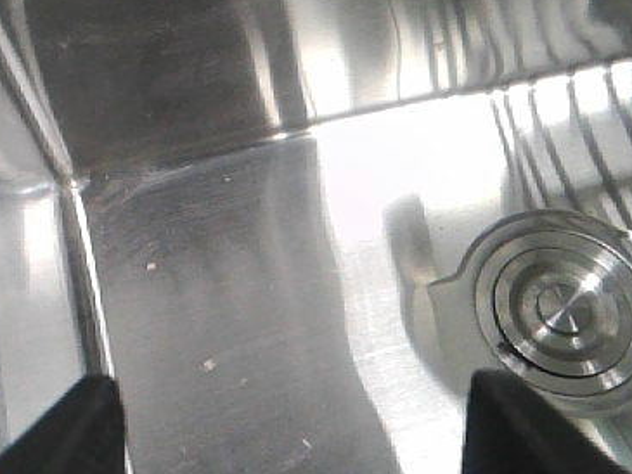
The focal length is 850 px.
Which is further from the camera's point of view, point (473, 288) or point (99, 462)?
point (473, 288)

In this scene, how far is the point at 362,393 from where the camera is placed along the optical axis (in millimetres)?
487

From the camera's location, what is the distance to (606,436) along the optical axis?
498 millimetres

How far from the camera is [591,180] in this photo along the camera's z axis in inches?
22.37

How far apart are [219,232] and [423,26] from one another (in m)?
0.175

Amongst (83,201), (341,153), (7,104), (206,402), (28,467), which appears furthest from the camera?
(341,153)

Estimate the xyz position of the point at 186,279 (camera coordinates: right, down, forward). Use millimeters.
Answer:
(-77, 25, 505)

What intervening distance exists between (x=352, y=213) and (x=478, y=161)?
0.096m

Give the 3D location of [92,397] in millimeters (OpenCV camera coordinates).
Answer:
(-28, 20, 107)

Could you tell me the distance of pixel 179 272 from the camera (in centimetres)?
50.6

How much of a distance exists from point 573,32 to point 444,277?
18.9cm

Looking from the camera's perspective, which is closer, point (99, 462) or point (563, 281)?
point (99, 462)

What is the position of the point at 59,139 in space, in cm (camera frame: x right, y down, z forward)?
(-15.0, -5.7, 49.5)

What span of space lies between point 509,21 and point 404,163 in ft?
0.361

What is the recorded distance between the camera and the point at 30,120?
1.536ft

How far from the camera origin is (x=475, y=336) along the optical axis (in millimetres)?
512

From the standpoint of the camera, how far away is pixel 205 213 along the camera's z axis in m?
0.525

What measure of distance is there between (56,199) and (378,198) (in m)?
0.198

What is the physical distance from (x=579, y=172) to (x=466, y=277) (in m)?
0.114

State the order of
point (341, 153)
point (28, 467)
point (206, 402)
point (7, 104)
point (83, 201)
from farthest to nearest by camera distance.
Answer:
point (341, 153) → point (83, 201) → point (206, 402) → point (7, 104) → point (28, 467)

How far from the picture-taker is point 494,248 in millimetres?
540

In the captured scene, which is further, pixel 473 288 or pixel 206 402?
pixel 473 288

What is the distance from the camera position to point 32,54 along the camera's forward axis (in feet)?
1.406
